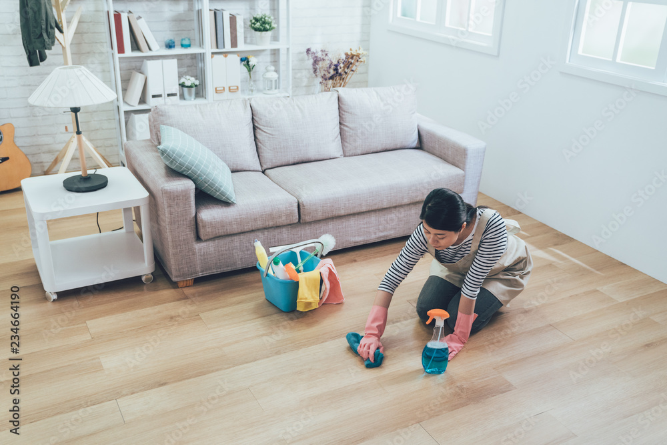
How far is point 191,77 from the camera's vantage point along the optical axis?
451 centimetres

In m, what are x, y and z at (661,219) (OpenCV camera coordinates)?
(1.75, -0.02, 3.12)

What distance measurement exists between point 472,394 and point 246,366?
0.91 meters

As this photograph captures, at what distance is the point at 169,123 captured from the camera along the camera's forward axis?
3143mm

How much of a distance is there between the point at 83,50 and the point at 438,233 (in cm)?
333

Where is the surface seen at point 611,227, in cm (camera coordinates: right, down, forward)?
(161, 3, 341)

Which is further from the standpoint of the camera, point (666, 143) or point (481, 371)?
point (666, 143)

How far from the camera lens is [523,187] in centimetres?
395

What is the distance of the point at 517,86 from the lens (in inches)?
151

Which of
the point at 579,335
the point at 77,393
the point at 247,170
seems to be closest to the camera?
the point at 77,393

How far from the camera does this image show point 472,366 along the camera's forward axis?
2.46 m

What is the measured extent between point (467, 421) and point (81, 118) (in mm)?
3673

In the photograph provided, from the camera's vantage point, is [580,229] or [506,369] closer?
[506,369]

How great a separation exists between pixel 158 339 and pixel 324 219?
1099mm

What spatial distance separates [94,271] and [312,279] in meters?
1.10

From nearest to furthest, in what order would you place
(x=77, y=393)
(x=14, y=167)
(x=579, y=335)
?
(x=77, y=393) → (x=579, y=335) → (x=14, y=167)

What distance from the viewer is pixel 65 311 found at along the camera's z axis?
9.03 feet

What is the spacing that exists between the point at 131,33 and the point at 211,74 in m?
0.63

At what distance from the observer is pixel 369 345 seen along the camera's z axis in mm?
2416

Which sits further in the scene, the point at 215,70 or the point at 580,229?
the point at 215,70

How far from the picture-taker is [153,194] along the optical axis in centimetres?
290

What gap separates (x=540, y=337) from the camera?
8.74 ft

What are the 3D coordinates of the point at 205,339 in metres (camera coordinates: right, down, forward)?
(-0.56, 0.51, 2.58)
